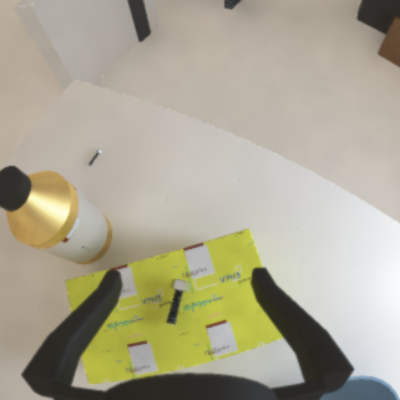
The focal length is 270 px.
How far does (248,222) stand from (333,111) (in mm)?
1163

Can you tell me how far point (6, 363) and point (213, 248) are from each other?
0.29 metres

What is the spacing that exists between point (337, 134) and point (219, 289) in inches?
46.07

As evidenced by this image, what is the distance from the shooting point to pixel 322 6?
157.6 cm

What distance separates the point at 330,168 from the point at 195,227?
96.4 centimetres

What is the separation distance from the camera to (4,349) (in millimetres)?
227

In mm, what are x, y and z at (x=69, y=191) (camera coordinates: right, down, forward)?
(-101, -8, 191)

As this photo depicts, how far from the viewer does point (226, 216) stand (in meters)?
0.28

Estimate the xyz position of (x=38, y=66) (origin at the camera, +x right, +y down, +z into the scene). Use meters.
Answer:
(-1.047, -0.911, 1.405)

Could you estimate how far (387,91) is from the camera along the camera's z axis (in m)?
1.23

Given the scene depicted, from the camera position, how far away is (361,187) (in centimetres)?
101.2

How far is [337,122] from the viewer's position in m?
1.14

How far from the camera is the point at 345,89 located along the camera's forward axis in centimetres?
122.3

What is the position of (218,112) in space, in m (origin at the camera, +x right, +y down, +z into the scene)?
(0.088, -0.390, 1.162)

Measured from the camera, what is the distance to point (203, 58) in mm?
1309

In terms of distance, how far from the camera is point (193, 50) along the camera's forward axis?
4.402ft
